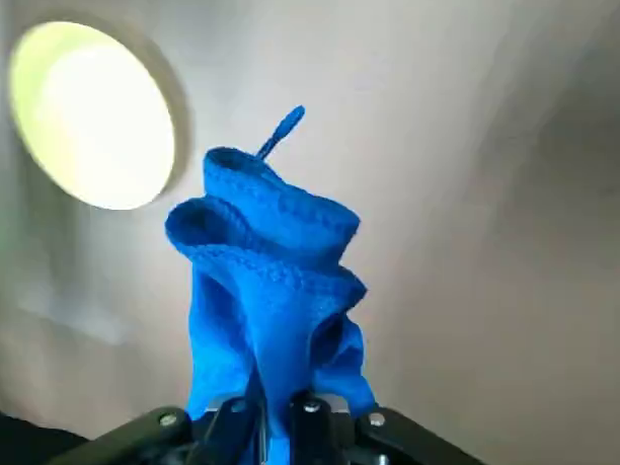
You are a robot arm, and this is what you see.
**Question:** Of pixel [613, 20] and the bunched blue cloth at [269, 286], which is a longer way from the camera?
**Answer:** pixel [613, 20]

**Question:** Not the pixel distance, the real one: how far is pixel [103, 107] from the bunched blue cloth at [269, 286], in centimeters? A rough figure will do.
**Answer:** 37 cm

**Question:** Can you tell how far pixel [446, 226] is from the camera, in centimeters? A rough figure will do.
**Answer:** 37 cm

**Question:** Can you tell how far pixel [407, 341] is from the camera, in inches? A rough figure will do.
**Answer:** 17 in

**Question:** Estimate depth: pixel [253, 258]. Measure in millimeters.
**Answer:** 113 mm

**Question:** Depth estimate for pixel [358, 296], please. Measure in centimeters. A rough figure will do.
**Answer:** 12 cm

